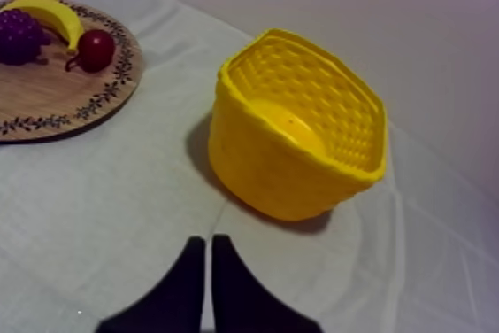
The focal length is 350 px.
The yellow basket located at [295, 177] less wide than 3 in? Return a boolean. False
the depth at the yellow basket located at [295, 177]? 282 mm
